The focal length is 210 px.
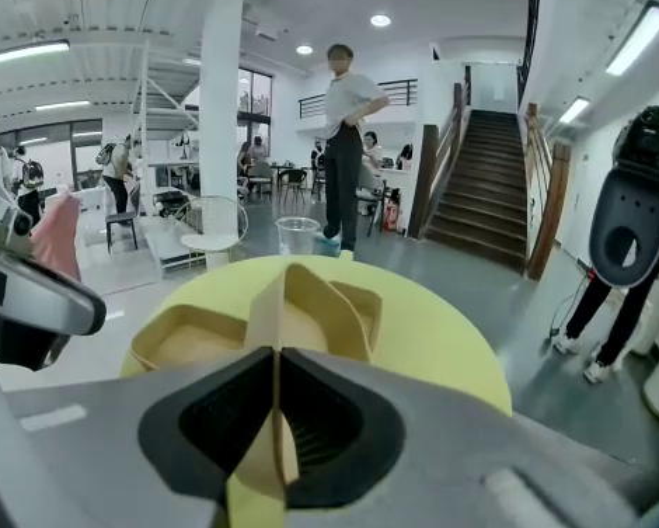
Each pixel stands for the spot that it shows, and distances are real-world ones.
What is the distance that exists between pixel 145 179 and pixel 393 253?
7.442 ft

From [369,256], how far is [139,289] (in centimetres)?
203.1

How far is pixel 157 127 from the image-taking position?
1.529m

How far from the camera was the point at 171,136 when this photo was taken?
2.054 m

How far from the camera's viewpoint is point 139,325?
1.002 metres

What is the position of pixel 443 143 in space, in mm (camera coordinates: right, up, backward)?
(1740, 1670, -2756)

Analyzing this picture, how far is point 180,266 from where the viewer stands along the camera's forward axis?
1.731m

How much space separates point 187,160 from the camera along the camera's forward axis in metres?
1.352

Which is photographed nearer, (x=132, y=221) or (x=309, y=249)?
(x=309, y=249)

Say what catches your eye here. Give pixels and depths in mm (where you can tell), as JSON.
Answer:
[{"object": "clear plastic basket", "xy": [296, 235]}, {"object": "person", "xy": [344, 141], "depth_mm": 1446}]

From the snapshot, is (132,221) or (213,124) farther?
(132,221)

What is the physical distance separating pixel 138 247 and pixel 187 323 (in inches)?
105.10

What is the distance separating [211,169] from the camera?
137.2 cm

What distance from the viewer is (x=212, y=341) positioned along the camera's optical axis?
263mm

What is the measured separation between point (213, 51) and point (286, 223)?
5.782ft

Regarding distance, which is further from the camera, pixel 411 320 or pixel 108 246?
pixel 108 246

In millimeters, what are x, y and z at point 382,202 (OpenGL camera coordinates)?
(618, 686, -2407)

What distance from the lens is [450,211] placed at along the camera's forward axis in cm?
263.4
